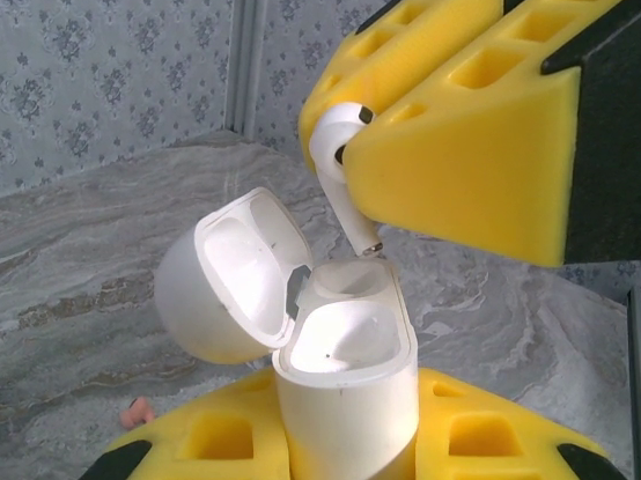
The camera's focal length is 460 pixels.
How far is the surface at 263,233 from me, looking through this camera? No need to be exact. 9 centimetres
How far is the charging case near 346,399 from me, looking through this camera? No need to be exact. 6 centimetres
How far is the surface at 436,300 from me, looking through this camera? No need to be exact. 53 centimetres
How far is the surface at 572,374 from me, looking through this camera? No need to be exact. 47 centimetres
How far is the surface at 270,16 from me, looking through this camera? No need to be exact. 78 centimetres
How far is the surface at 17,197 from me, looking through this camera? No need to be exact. 55 centimetres
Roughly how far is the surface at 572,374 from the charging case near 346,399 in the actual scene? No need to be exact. 50 centimetres
